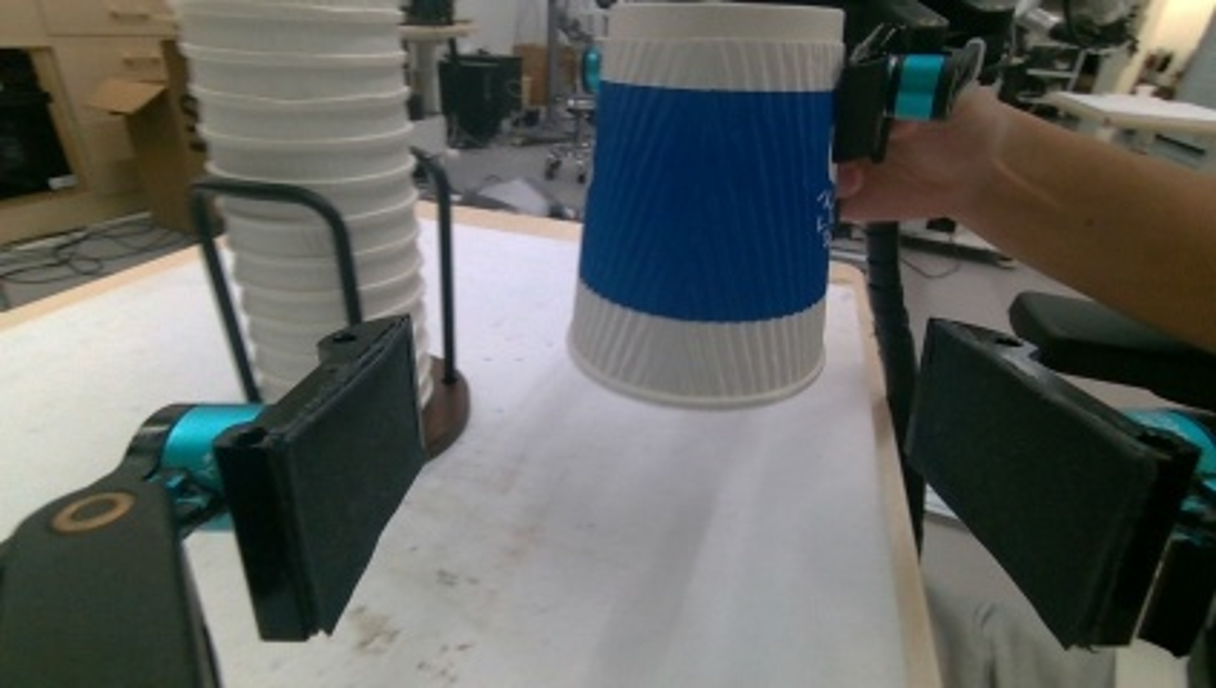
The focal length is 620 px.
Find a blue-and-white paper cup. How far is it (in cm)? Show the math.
Location: (712, 196)
Opposite edges: (589, 194), (832, 213)
Apparent span = √((832 − 589)² + (213 − 194)²) = 244 px
Physical span ≈ 6.1 cm
Depth = focal length × physical span / apparent span = 620 × 6.1 / 244 = 15.5 cm
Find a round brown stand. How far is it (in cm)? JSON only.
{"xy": [445, 414], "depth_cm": 30.4}
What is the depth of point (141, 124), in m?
2.135
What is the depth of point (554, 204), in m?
2.180
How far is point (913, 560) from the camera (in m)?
0.252
